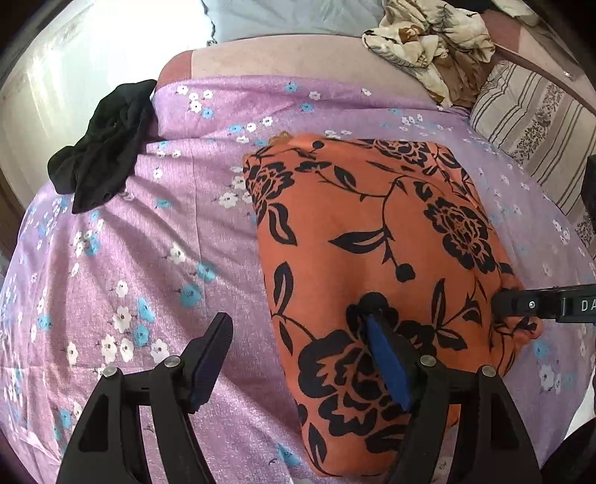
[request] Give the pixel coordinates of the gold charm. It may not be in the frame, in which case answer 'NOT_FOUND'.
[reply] NOT_FOUND
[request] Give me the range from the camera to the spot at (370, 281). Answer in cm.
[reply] 11.6 cm
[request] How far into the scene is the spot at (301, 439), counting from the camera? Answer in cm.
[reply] 10.5 cm
